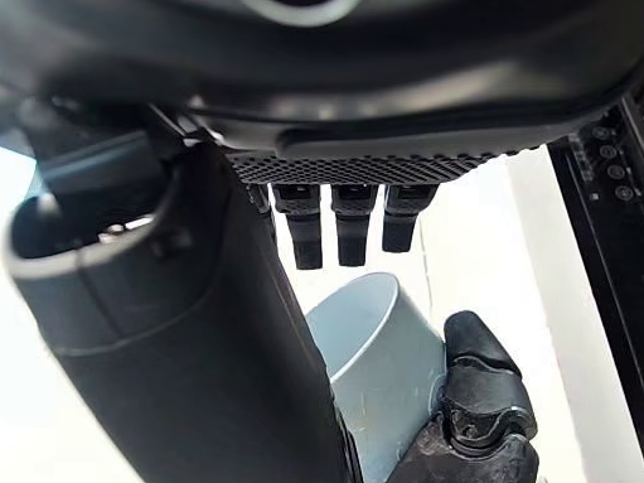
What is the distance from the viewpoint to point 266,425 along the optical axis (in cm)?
6.6

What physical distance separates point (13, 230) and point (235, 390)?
38mm

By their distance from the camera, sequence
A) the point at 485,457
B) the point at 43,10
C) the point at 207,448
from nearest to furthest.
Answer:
1. the point at 43,10
2. the point at 207,448
3. the point at 485,457

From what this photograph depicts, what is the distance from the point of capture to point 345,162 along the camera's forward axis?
8.6cm

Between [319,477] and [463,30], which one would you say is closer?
[463,30]

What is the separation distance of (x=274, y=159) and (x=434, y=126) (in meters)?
0.035

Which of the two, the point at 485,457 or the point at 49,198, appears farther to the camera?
the point at 485,457

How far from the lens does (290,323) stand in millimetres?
70

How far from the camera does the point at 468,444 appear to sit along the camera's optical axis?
0.363 feet

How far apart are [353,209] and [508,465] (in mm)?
103

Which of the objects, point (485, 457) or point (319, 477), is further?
point (485, 457)

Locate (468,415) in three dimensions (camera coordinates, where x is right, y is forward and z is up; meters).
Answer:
(0.044, 0.114, -0.053)

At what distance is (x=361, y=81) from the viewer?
0.048 meters

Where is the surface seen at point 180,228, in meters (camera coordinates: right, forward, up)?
(-0.019, 0.052, 0.002)

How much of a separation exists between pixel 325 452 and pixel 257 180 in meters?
0.061

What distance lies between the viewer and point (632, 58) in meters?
0.049

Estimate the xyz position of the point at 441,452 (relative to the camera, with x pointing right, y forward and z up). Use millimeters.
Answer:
(35, 111, -62)

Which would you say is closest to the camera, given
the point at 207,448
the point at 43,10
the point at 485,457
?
the point at 43,10

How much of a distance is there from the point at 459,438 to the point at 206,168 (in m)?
0.105

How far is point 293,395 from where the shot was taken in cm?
6.9

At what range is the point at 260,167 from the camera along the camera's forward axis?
0.081 metres

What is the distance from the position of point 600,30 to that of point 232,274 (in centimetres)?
5.8

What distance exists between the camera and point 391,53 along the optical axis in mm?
45
